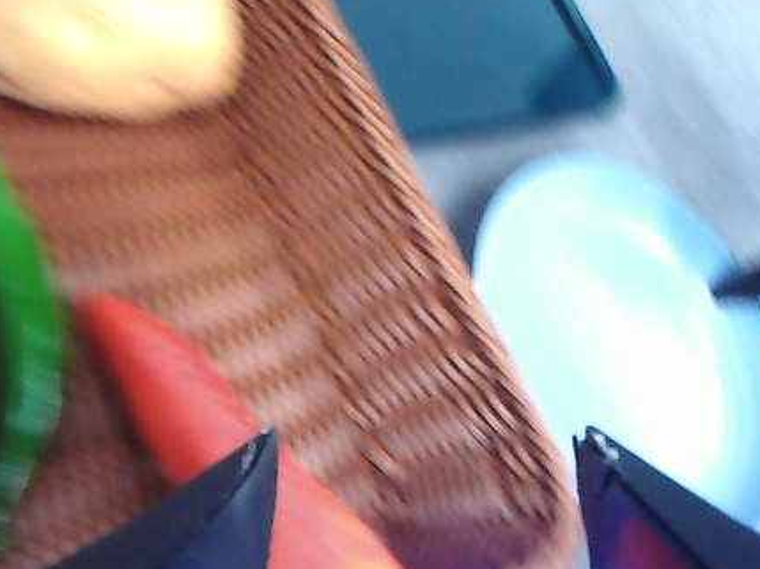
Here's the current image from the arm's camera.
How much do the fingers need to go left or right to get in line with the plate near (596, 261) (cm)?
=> Right 8.8 cm.
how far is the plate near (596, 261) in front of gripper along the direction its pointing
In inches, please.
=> Approx. 11.3 in.
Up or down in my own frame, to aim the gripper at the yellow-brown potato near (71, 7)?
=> Up.
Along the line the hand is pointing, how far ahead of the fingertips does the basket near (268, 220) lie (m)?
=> Approx. 0.188 m.
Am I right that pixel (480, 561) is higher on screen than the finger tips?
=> No.
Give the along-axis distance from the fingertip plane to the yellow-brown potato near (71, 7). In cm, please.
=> Approx. 14.6 cm.
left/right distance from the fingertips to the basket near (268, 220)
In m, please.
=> Left 0.063 m.
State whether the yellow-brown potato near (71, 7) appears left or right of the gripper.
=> Left.
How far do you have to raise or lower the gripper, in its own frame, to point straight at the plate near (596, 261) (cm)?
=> Down 6.0 cm.
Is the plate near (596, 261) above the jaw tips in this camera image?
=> Yes.
